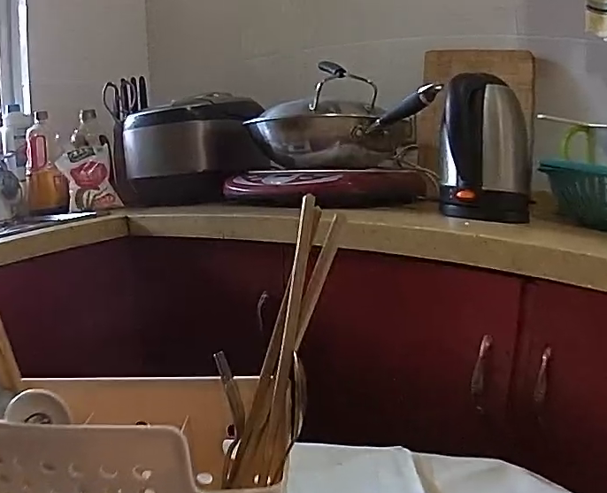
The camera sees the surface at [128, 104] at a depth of 131 centimetres.
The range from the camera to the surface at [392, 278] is 70 centimetres.
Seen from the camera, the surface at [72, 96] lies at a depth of 150 centimetres.
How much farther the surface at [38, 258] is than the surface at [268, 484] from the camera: 55 centimetres.
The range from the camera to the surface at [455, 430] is 67 centimetres.
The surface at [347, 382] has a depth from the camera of 76 centimetres.
